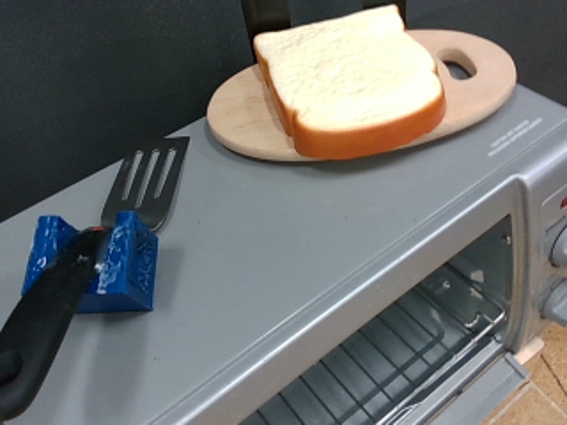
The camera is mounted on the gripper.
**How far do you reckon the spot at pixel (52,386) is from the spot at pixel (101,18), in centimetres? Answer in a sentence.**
The spot at pixel (52,386) and the spot at pixel (101,18) are 32 cm apart.

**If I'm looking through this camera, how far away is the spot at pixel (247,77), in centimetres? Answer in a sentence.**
Along the camera's viewing axis, the spot at pixel (247,77) is 39 cm out.

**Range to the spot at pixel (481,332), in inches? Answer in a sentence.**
Measured from the camera, the spot at pixel (481,332) is 16 in away.

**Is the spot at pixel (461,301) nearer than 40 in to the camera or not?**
yes

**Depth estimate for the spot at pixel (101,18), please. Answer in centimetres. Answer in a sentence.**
The distance between the lens and the spot at pixel (101,18) is 46 cm.

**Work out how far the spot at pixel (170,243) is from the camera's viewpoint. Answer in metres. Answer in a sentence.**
The spot at pixel (170,243) is at a depth of 0.31 m.

